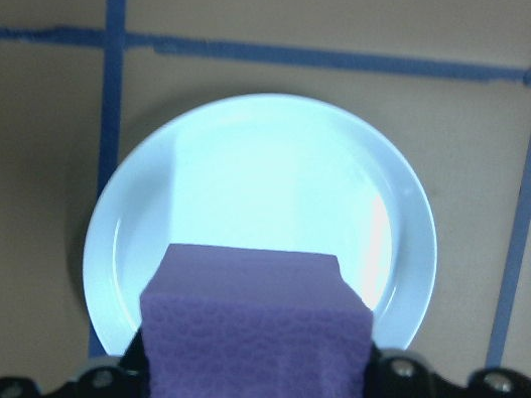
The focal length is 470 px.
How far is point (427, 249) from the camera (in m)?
0.261
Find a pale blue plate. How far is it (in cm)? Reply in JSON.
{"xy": [405, 218], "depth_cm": 26.1}
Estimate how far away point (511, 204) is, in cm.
27.4
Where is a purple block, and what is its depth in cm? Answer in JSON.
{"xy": [254, 318], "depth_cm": 11.7}
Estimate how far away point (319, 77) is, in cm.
25.4
